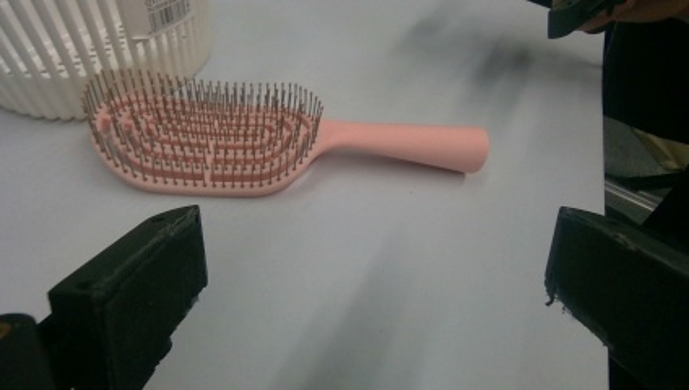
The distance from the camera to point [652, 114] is 122.5cm.
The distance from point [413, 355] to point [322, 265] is 5.9cm.
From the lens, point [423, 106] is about 28.0cm away.
